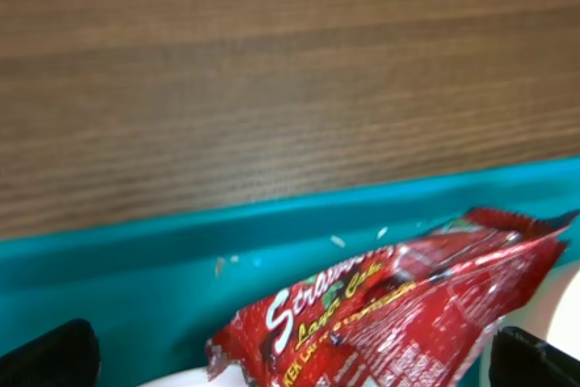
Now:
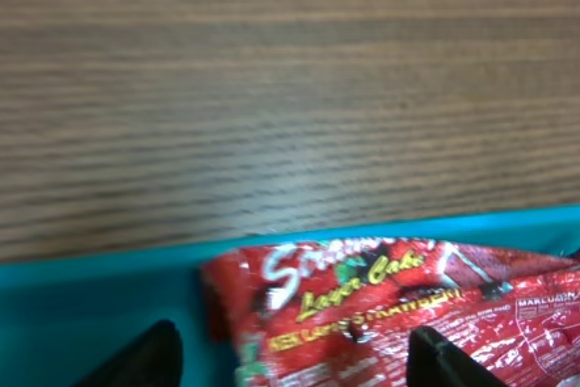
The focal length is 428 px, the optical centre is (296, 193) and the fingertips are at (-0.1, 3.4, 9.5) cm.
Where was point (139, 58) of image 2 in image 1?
[139, 72]
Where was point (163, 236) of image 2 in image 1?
[170, 209]
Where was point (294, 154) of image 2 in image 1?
[268, 141]
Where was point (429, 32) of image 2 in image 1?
[374, 37]
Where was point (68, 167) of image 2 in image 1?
[92, 161]
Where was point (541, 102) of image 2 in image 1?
[469, 89]
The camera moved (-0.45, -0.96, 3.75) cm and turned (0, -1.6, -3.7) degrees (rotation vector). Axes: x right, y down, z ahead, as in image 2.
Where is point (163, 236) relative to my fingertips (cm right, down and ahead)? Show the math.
Match in image 1: (170, 209)
Lens distortion: small
Without the rotation = (170, 209) rotated by (0, 1.6, 3.7) degrees = (182, 201)
Shift in y = 201 - 236 = -35 px
Pixels from centre = 201 - 193 = 8 px
Depth = (focal length * move down - pixels from centre * move ahead) / shift = (428 * (-0.96) - 8 * 3.75) / (-35) = (-410.88 - 30) / (-35) = -440.88 / (-35) = 12.6 cm
Right of the camera = (x - centre x) * depth / focal length = (163 - 296) * 12.6 / 428 = -3.9 cm
Down from the camera = (y - centre y) * depth / focal length = (236 - 193) * 12.6 / 428 = 1.3 cm
Offset = (right, down, depth) - fingertips = (-3.9, 1.3, 12.6) - (-0.1, 3.4, 9.5) = (-3.8, -2.1, 3.1) cm
Is that point where the fingertips would close? no
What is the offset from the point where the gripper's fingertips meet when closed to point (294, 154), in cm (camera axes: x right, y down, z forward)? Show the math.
Match in image 1: (268, 141)
Lens distortion: small
Without the rotation = (268, 141) rotated by (0, 1.6, 3.7) degrees = (283, 140)
Shift in y = 140 - 154 = -14 px
Pixels from centre = 140 - 193 = -53 px
Depth = (focal length * move down - pixels from centre * move ahead) / shift = (428 * (-0.96) - (-53) * 3.75) / (-14) = (-410.88 - (-198.75)) / (-14) = -212.13 / (-14) = 15.2 cm
Right of the camera = (x - centre x) * depth / focal length = (294 - 296) * 15.2 / 428 = -0.1 cm
Down from the camera = (y - centre y) * depth / focal length = (154 - 193) * 15.2 / 428 = -1.4 cm
Offset = (right, down, depth) - fingertips = (-0.1, -1.4, 15.2) - (-0.1, 3.4, 9.5) = (0.0, -4.8, 5.7) cm
Is that point where the fingertips would close? no
